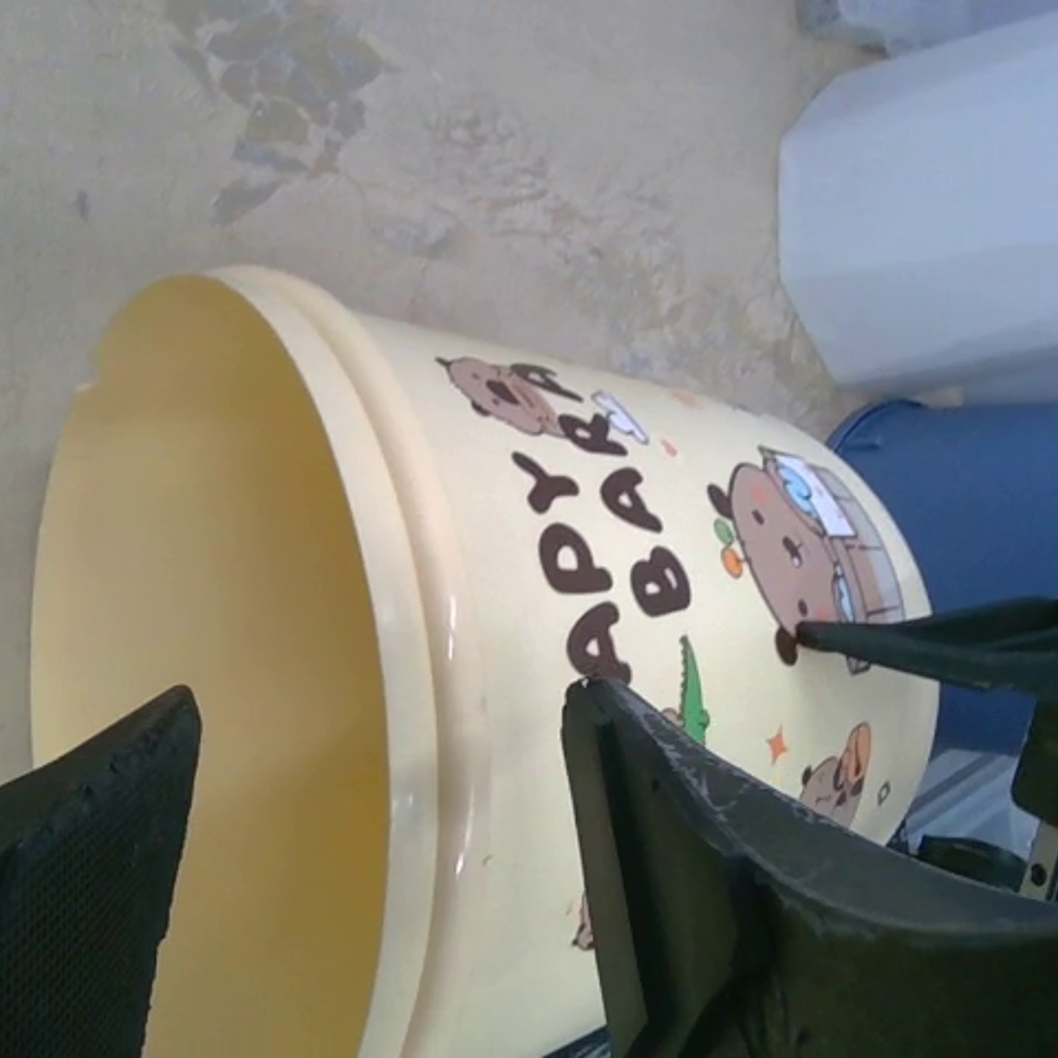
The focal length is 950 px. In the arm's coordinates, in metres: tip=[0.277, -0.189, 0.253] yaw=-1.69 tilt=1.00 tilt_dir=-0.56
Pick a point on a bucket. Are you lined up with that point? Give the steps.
Bucket: pixel (397, 523)
Where the gripper would land if lowered straight down: (59, 623)
Offset right in the image ≈ 0.013 m
Offset up in the image ≈ 0.029 m
Image right, in the arm's axes = (cos(yaw), sin(yaw)) = (cos(-1.69), sin(-1.69)) = (-0.119, -0.993)
Image up, in the arm's axes = (-sin(yaw), cos(yaw)) = (0.993, -0.119)
Move = offset right * image right + offset up * image up = 0.013 * (-0.119, -0.993) + 0.029 * (0.993, -0.119) = (0.027, -0.016) m
Goal = tip + move = (0.277, -0.189) + (0.027, -0.016) = (0.304, -0.205) m
Distance to move = sqrt(0.027^2 + (-0.016)^2) = 0.031 m
Lined up (within 0.02 m)? 0.031 >= 0.02, so no
